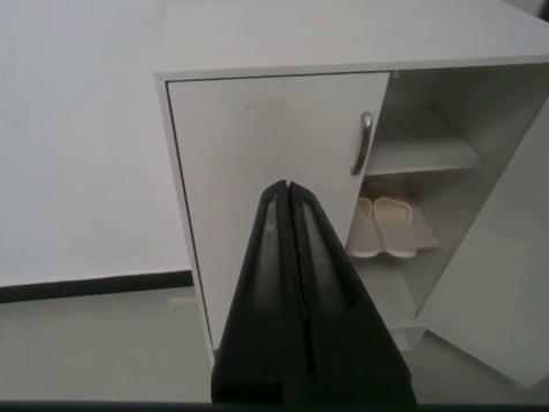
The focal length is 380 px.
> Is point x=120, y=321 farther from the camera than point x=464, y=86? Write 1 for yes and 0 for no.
1
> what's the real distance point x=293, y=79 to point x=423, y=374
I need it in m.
0.916 m
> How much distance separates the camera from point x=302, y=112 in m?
0.440 m
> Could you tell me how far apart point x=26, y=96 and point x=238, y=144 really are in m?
0.484 m
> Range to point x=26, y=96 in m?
0.669 m
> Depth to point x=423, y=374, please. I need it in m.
1.005 m
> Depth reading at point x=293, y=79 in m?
0.409 m
